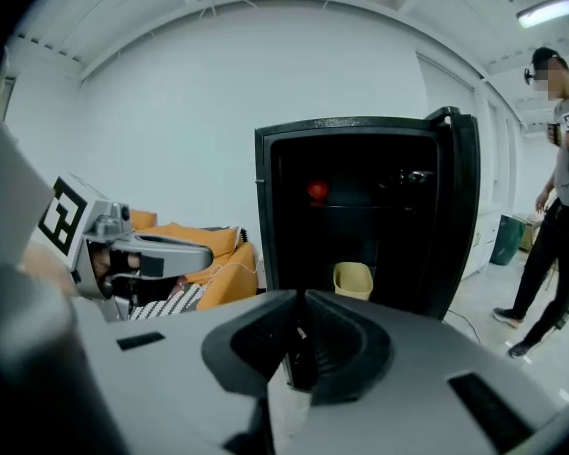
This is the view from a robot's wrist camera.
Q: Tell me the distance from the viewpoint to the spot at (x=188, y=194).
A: 100.7 cm
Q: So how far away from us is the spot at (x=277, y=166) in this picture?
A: 29.6 cm
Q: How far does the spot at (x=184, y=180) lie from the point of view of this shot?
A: 97.7 cm
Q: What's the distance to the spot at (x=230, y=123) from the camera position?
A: 85.1 cm
